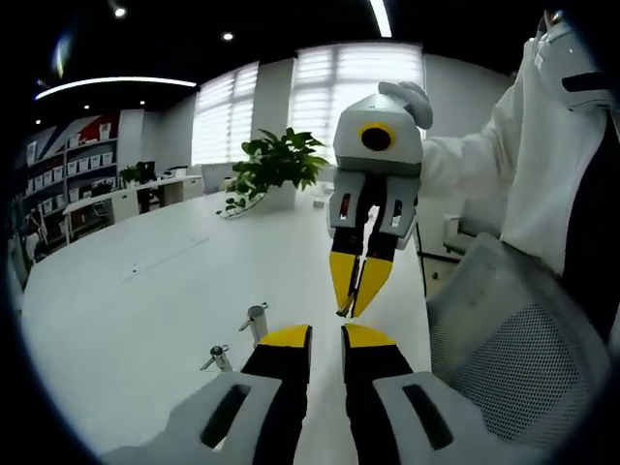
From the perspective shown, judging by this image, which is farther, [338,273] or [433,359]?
[433,359]

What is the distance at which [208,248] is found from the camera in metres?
0.472

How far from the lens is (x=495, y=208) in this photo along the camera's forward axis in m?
1.470

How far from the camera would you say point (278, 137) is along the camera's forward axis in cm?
250.0

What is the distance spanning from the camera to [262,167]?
775mm

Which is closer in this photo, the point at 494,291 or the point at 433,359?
the point at 494,291

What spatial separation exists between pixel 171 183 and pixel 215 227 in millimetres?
2936

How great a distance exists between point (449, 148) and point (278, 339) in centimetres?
28.8

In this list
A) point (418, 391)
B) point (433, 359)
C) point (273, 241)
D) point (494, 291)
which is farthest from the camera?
point (273, 241)

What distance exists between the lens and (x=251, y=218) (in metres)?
0.733

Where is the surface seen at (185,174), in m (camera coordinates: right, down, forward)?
(-2.517, -1.130, 3.020)

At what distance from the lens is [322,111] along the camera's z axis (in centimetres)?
223.3

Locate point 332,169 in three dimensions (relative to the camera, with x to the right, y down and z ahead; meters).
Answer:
(0.118, -0.815, 2.386)

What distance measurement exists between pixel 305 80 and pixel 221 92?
1.749 meters

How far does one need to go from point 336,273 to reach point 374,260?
0.030 m

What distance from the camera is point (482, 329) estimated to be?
0.196 m

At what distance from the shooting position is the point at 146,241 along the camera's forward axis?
0.461 metres

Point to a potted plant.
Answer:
(276,164)
